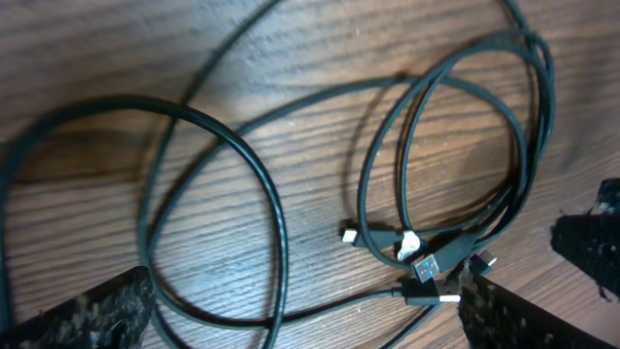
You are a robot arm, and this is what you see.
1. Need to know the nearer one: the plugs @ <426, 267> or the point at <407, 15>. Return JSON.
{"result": "point at <407, 15>"}
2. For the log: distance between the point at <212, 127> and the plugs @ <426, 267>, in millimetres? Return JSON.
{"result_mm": 133}
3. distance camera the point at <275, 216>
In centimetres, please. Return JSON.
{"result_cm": 14.3}
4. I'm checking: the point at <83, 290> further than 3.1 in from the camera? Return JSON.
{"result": true}
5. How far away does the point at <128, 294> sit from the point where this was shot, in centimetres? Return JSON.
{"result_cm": 8.3}
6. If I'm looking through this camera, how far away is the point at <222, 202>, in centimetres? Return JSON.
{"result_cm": 13.6}
